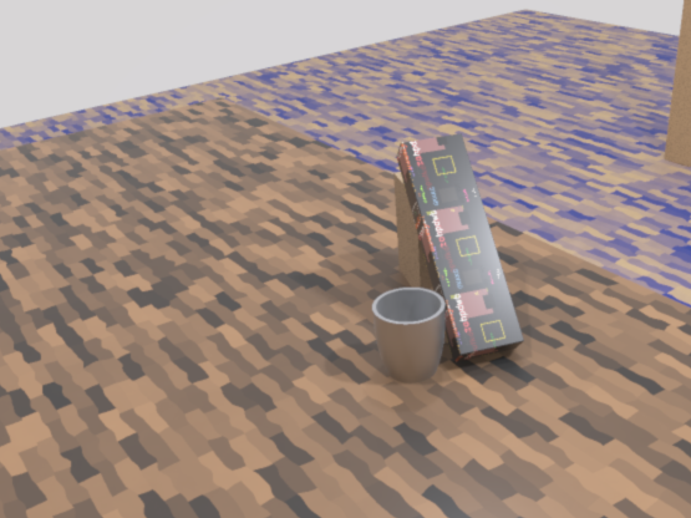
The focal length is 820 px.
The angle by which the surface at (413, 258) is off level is 90 degrees.
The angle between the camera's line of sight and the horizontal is 27 degrees.
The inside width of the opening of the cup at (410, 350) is 5.4 centimeters.
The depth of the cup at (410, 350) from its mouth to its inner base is 6.0 centimeters.
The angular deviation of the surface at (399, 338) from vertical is 2 degrees.
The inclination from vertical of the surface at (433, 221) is 47 degrees.
